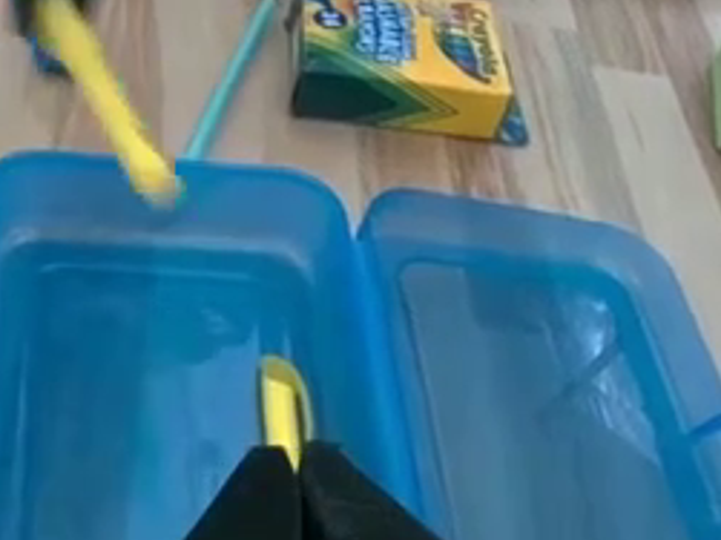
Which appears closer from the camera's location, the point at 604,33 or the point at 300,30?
the point at 300,30

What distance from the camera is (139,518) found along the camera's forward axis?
29.2cm

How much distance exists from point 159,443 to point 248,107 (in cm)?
18.5

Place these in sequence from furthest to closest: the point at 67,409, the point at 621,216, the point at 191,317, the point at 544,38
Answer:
1. the point at 544,38
2. the point at 621,216
3. the point at 191,317
4. the point at 67,409

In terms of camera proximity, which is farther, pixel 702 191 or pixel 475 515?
pixel 702 191

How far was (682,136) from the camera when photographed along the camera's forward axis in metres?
0.512

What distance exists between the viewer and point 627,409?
0.384 m

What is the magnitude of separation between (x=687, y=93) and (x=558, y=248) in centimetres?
17.9

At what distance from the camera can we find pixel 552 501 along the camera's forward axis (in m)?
0.347

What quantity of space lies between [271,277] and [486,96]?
0.143 metres

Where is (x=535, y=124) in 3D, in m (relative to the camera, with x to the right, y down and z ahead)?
(0.082, -0.070, 0.486)

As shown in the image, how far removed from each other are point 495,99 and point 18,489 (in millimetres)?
279

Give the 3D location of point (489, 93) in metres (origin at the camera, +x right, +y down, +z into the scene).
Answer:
(0.056, -0.080, 0.448)

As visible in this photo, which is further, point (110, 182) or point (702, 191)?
point (702, 191)

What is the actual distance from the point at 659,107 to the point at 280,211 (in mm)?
246

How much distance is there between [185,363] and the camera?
0.336m

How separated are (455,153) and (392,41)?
0.196ft

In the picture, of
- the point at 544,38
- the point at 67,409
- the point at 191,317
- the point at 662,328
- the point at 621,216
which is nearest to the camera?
the point at 67,409

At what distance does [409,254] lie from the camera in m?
0.378

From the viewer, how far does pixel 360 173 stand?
16.90 inches

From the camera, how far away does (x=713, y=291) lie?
444mm

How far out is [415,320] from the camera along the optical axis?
1.222 feet

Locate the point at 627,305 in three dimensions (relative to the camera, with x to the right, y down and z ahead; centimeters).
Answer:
(10.6, 1.6, 40.9)
